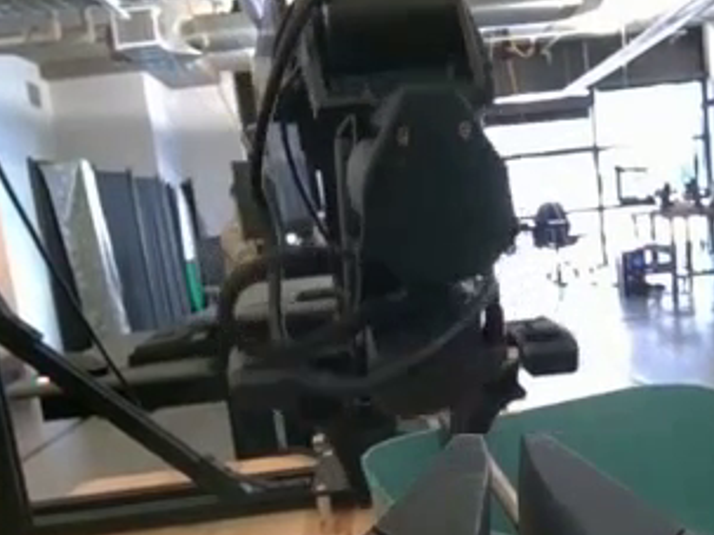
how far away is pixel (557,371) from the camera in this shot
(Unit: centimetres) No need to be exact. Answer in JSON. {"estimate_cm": 39}
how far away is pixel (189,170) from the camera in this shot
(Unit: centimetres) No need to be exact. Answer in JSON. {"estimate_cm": 591}
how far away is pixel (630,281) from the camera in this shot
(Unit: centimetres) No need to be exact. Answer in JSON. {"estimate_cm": 519}
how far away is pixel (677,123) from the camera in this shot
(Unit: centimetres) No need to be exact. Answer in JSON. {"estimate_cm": 535}
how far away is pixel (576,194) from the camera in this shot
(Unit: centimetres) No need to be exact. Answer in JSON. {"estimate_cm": 540}
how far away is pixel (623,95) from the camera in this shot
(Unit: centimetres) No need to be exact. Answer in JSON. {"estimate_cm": 542}
